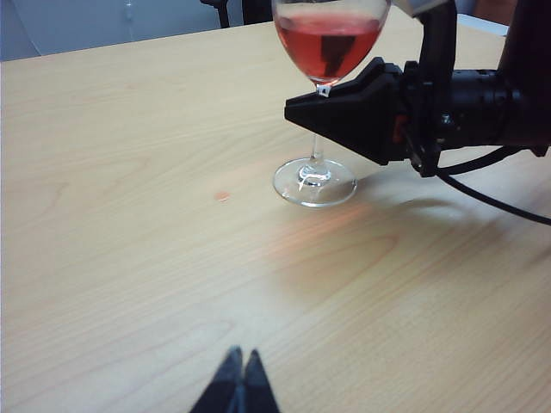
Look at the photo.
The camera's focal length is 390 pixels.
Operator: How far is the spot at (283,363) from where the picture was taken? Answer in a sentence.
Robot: The spot at (283,363) appears at a camera distance of 21.6cm.
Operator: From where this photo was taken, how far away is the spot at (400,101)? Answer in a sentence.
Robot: The spot at (400,101) has a depth from the camera of 27.2cm.
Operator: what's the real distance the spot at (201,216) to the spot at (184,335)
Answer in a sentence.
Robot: The spot at (201,216) and the spot at (184,335) sit about 10.9cm from each other.
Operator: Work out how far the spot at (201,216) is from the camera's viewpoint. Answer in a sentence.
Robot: The distance from the camera to the spot at (201,216) is 31.4cm.
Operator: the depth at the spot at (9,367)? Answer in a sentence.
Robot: The spot at (9,367) is at a depth of 21.2cm.
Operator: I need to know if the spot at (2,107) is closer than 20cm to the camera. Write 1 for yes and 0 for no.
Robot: 0
